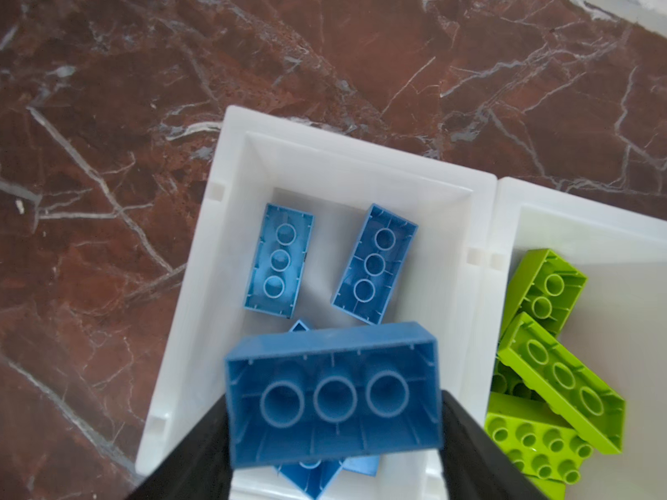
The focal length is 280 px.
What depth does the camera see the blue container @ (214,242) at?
5in
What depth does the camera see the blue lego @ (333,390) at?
4in
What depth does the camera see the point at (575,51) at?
8in
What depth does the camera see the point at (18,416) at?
7in
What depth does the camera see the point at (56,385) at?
7in
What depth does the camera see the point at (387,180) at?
5in
